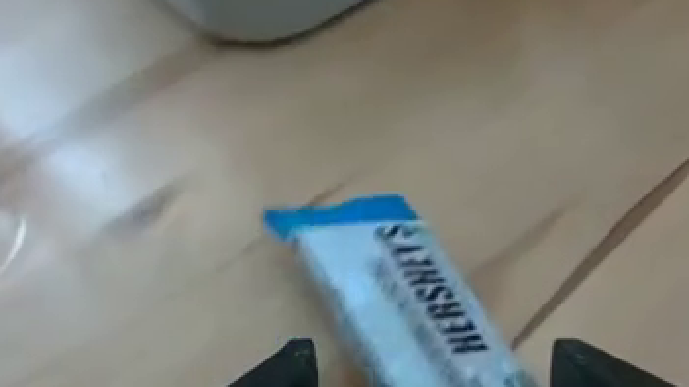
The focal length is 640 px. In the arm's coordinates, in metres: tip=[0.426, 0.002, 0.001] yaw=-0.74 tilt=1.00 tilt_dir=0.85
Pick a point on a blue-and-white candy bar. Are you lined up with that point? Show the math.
Blue-and-white candy bar: at (413, 317)
Going straight down, the gripper lands at: (437, 366)
Gap right in the image: about -0.004 m
Gap up in the image: about 0.009 m
Image right, in the arm's axes = (cos(yaw), sin(yaw)) = (cos(-0.74), sin(-0.74)) = (0.738, -0.674)
Image up, in the arm's axes = (-sin(yaw), cos(yaw)) = (0.674, 0.738)
Move = gap right * image right + gap up * image up = -0.004 * (0.738, -0.674) + 0.009 * (0.674, 0.738) = (0.003, 0.009) m
Goal = tip + move = (0.426, 0.002) + (0.003, 0.009) = (0.429, 0.011) m
Distance to move = sqrt(0.003^2 + 0.009^2) = 0.009 m
Lined up (within 0.02 m)? 0.009 < 0.02, so yes
